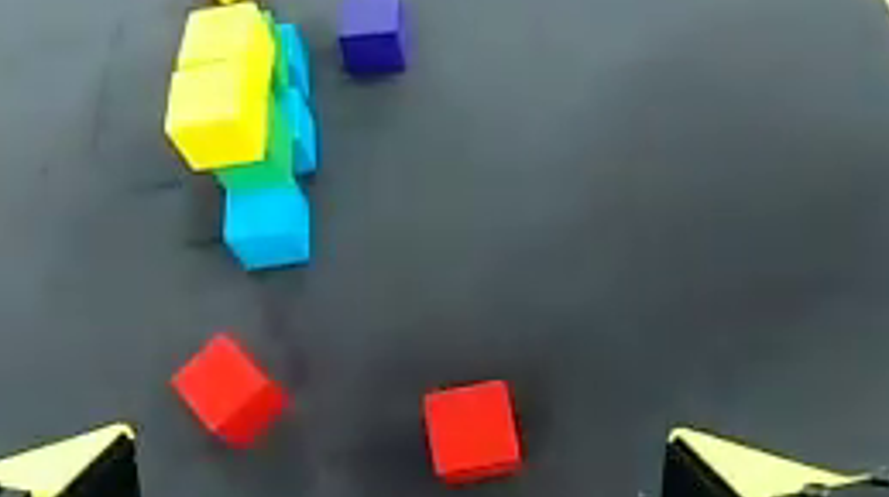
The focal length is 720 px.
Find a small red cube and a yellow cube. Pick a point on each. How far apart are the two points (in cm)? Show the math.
Small red cube: at (468, 419), depth ≈ 24.5 cm
Yellow cube: at (214, 101), depth ≈ 26.5 cm
Gap across the image ≈ 14.8 cm
Depth gap = 26.5 − 24.5 = 2.0 cm
Straight-line distance = √(gap across the image² + depth gap²) = √(14.8² + 2.0²) = 14.9 cm
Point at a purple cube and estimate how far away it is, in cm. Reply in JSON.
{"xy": [375, 49], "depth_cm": 36.0}
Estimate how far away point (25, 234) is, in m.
0.36
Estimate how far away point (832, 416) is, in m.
0.24
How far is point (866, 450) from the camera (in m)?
0.23
